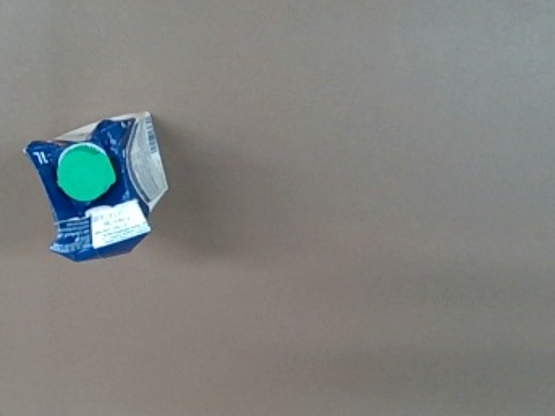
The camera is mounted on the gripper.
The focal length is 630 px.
The front-to-back separation from pixel [23, 25] back to pixel [465, 316] is 3.8 inches.
distance from pixel [23, 25] to pixel [253, 170] is roughly 9.2 inches
The vector from pixel [238, 99] to pixel [507, 128] has a length of 9.4 inches.
